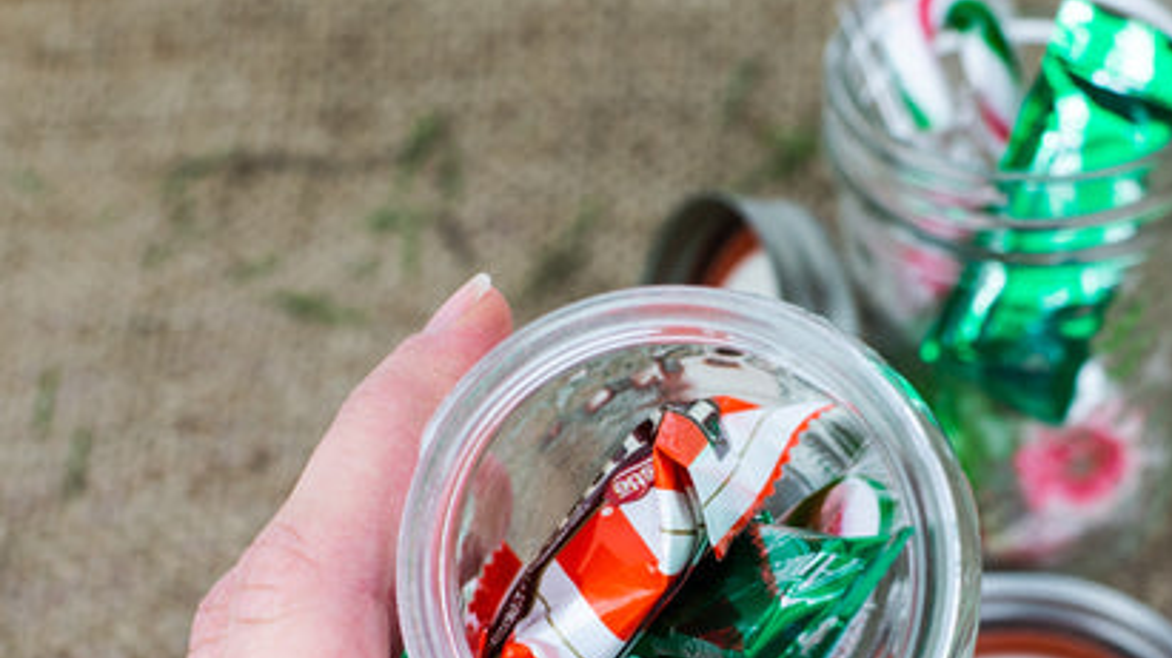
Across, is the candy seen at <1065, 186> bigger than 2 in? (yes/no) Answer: No.
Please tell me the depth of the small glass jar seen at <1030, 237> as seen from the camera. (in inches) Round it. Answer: Maybe 17 in.
